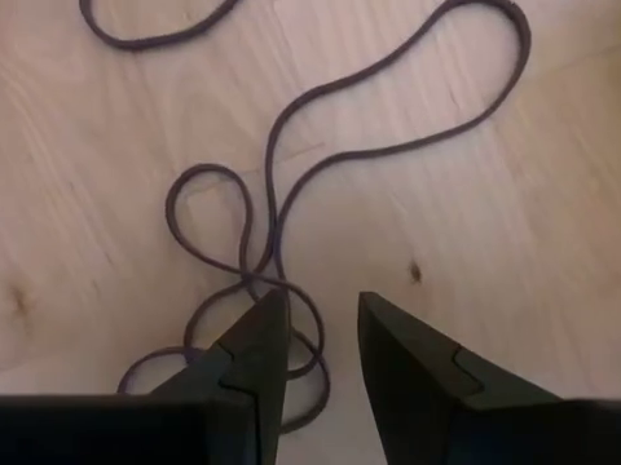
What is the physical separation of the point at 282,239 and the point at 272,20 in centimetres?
6.7

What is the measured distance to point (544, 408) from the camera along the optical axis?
44 mm

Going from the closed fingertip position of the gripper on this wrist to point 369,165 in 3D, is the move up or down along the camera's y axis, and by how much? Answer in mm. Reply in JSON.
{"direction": "up", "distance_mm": 39}

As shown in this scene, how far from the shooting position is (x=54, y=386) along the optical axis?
135mm

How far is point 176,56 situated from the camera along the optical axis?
0.130 meters

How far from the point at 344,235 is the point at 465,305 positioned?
0.040m

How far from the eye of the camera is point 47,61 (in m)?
0.134

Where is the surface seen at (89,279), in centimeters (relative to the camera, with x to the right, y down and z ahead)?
(-7.3, 1.6, 13.4)

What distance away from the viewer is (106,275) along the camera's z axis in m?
0.133

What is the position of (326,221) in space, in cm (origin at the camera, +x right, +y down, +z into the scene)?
(0.5, -0.3, 12.7)

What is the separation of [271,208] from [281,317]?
0.047m

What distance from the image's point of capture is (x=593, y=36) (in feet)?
0.393

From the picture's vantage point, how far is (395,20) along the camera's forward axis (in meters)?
0.124

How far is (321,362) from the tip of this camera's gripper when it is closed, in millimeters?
27

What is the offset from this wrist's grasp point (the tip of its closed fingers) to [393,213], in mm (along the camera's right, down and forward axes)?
(20, -25, 16)

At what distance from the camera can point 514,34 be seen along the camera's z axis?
0.122m

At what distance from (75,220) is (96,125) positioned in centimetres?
3.2

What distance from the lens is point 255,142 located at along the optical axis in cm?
12.8

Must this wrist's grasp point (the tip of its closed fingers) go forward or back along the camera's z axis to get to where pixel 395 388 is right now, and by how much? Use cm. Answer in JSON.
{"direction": "back", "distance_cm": 2.9}

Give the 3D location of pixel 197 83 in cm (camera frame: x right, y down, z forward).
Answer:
(-3.6, -4.7, 12.9)

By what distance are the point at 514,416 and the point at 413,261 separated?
0.078 metres

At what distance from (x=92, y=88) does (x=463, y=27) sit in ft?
0.380
